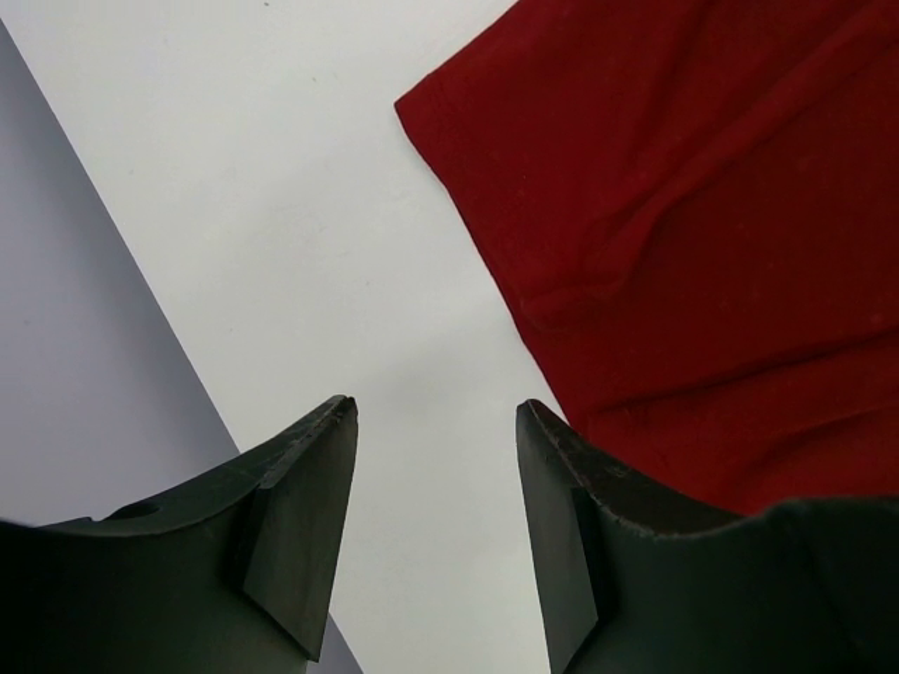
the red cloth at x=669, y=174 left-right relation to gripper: Right.
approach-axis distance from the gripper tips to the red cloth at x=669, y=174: 9.6 cm.
